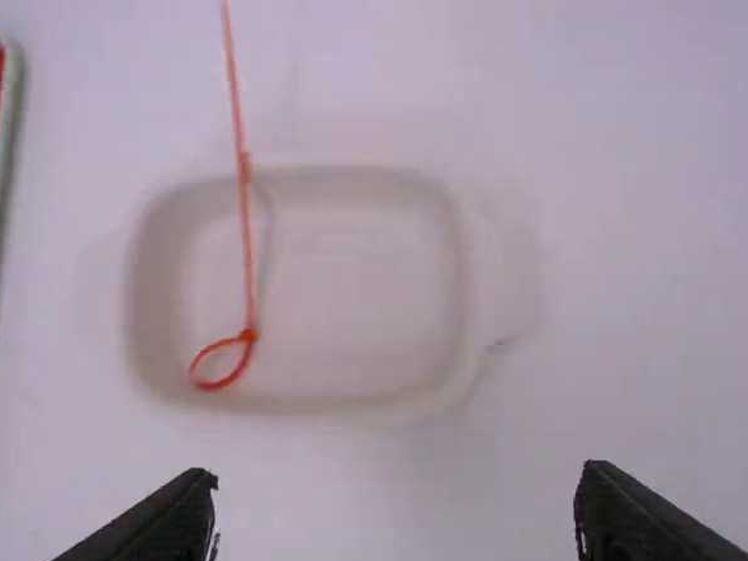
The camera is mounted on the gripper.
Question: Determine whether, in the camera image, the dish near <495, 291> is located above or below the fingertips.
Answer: above

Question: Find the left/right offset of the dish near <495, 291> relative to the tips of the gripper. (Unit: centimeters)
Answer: 4.9 to the right

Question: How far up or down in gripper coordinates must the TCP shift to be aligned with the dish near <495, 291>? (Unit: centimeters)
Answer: 2.8 down

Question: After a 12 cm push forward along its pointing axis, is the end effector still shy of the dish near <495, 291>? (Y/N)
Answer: Y

